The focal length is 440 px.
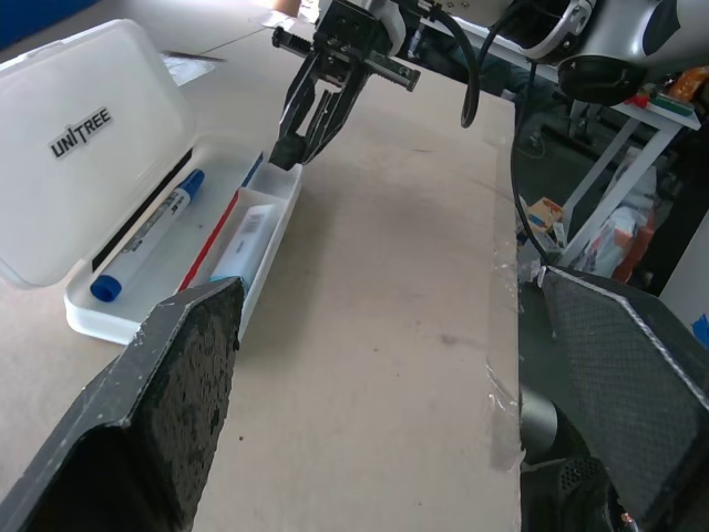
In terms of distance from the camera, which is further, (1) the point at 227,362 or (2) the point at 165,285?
(2) the point at 165,285

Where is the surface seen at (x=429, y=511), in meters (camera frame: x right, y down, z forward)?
(0.033, 0.107, 0.192)

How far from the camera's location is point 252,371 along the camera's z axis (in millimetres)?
217

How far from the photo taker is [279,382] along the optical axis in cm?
21.7

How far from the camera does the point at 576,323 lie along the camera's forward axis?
0.273ft

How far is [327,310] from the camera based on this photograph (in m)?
0.261

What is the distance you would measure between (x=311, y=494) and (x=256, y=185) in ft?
0.710

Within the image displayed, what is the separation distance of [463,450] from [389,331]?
0.077 m

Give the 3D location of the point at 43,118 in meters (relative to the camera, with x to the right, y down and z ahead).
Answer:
(-0.158, -0.077, 0.218)

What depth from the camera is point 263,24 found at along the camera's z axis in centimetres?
61.6

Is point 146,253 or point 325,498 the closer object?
point 325,498

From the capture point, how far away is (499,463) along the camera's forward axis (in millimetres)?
218

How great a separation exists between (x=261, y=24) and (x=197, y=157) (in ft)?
1.282

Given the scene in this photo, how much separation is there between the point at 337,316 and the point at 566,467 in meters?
0.196

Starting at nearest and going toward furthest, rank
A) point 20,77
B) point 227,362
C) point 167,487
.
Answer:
point 167,487
point 227,362
point 20,77

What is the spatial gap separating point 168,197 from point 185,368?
0.241 meters

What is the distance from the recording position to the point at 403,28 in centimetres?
29.9

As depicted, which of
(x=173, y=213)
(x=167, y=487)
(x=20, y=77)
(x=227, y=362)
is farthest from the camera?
(x=173, y=213)

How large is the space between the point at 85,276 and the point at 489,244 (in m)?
0.287

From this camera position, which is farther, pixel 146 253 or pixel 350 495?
pixel 146 253

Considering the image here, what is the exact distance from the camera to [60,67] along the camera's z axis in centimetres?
23.2

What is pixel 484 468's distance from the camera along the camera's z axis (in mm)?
214

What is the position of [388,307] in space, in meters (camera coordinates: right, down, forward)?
(0.021, 0.024, 0.277)
